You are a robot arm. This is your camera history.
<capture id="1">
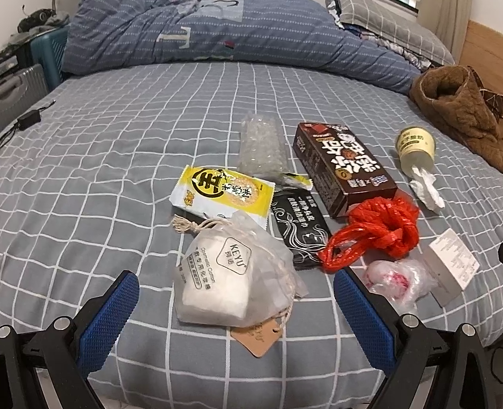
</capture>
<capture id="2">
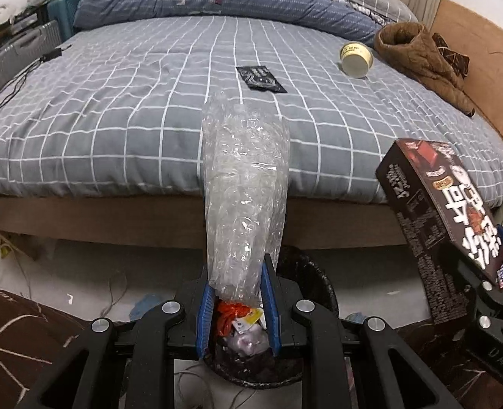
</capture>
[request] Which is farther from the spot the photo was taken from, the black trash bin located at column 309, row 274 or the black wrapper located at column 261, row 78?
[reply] the black trash bin
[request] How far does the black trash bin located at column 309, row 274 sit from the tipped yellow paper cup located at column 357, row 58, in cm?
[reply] about 48.6 centimeters
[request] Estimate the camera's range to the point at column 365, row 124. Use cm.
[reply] about 31.0 centimeters
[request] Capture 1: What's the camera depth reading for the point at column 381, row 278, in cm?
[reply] about 17.3 centimeters
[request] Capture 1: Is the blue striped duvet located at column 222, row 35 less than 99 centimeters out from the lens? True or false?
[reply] true
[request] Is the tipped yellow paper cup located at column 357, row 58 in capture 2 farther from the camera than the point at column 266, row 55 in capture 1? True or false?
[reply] false
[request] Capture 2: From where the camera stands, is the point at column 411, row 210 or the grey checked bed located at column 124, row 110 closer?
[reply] the point at column 411, row 210
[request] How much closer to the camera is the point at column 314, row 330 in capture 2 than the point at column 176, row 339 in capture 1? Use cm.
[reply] 10.5 centimeters
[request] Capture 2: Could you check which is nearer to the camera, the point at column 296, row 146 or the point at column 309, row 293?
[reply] the point at column 296, row 146
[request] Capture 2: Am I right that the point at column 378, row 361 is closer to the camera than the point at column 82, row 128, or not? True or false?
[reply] true
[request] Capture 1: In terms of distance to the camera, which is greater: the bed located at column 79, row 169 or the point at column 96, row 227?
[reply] the bed located at column 79, row 169
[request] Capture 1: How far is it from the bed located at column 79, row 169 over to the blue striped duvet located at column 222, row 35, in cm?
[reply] about 68.1 centimeters
